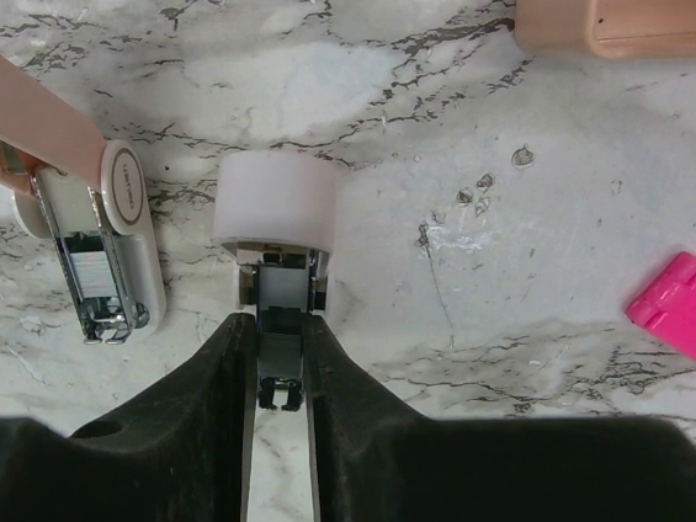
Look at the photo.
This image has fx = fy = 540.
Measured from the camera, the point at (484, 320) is 17.5 centimetres away.
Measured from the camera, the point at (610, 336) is 17.8 centimetres away.
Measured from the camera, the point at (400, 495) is 3.4 centimetres away.
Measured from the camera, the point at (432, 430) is 3.4 centimetres away.
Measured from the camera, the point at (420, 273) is 16.8 centimetres away.
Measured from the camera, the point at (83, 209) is 13.6 centimetres away.
